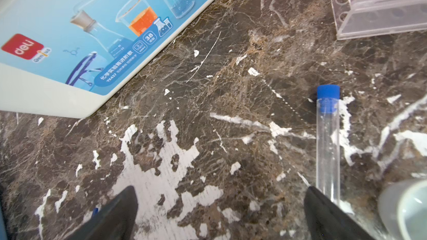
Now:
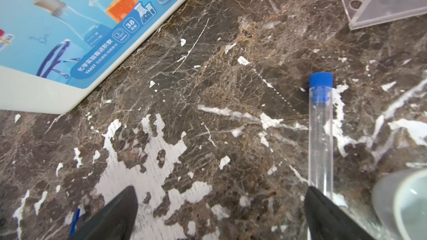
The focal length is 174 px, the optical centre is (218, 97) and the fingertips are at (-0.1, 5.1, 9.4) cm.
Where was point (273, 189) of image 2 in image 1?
[282, 195]
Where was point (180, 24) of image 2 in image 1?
[193, 36]
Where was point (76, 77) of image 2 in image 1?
[98, 85]
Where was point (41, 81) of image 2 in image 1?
[68, 89]
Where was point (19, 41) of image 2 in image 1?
[55, 53]
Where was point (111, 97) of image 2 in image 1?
[128, 103]
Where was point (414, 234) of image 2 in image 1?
out of view
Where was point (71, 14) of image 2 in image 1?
[100, 29]
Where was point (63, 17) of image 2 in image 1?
[93, 32]
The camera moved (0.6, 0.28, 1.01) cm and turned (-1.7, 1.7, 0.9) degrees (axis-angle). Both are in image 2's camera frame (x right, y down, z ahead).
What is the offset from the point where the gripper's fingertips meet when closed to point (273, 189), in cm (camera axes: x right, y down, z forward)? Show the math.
In image 1: (282, 195)
Lens distortion: small
Without the rotation = (282, 195) rotated by (1.7, -1.7, -0.9) degrees = (277, 186)
Shift in x = 277 - 273 = 4 px, too small to triangulate
Estimated depth: about 13.1 cm
Right of the camera: about 4.2 cm
Down from the camera: about 6.5 cm
Offset = (right, down, depth) - fingertips = (4.2, 6.5, 13.1) - (-0.1, 5.1, 9.4) = (4.3, 1.4, 3.7) cm
Would the fingertips close on that exact spot? no
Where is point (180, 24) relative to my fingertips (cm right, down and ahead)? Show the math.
In image 1: (193, 36)
Lens distortion: small
Without the rotation = (193, 36) rotated by (1.7, -1.7, -0.9) degrees = (186, 30)
Shift in x = 186 - 180 = 6 px, too small to triangulate
Estimated depth: about 19.1 cm
Right of the camera: about -4.3 cm
Down from the camera: about -7.5 cm
Offset = (right, down, depth) - fingertips = (-4.3, -7.5, 19.1) - (-0.1, 5.1, 9.4) = (-4.2, -12.6, 9.7) cm
Would the fingertips close on that exact spot? no
